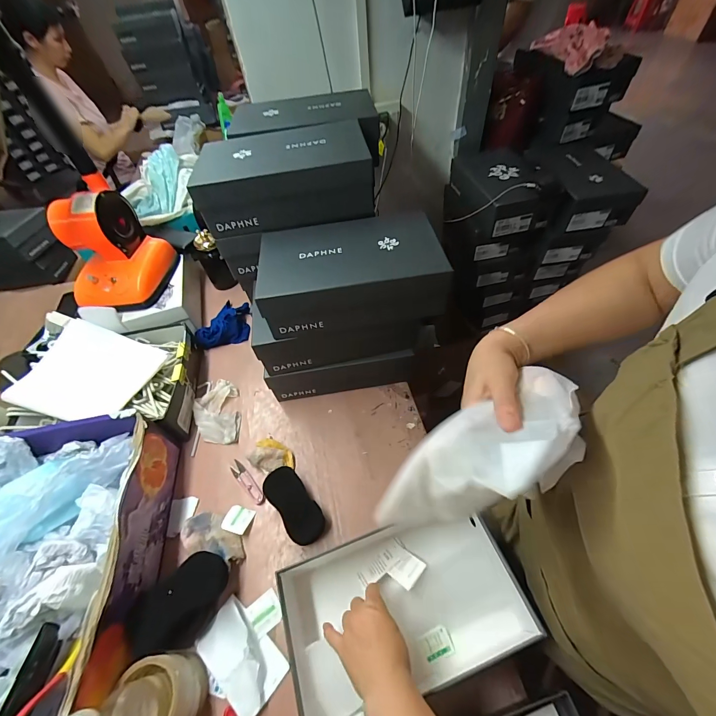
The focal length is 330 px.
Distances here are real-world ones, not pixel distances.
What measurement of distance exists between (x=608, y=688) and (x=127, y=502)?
0.627 metres

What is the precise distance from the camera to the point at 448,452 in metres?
0.307

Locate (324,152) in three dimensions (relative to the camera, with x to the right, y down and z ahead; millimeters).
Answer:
(-61, -372, 596)

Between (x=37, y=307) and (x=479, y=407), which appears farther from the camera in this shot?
(x=37, y=307)

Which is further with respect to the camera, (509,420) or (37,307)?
(37,307)

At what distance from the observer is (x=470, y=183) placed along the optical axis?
97.3cm

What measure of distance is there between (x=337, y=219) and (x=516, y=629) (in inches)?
27.06

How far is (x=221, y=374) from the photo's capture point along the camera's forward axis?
2.548ft

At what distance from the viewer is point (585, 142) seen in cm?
104.6

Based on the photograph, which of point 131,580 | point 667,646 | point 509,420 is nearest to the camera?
point 667,646

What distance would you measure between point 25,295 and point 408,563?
4.356 ft

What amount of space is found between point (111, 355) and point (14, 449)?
8.98 inches

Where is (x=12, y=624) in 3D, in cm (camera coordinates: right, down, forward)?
(-43.3, 33.3, 41.2)

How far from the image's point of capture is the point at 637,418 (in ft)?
0.806

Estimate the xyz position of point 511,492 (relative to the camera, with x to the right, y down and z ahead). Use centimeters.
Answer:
(11.4, 10.0, 24.3)

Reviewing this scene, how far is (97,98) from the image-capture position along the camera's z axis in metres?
1.466

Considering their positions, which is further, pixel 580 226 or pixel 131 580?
pixel 580 226

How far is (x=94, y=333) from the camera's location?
27.89 inches

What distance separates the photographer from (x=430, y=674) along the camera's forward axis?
0.433m

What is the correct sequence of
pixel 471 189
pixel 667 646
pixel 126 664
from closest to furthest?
pixel 667 646
pixel 126 664
pixel 471 189

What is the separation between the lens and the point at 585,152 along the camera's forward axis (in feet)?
3.532

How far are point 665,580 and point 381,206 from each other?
1096mm

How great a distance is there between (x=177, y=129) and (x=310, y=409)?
1.751 m
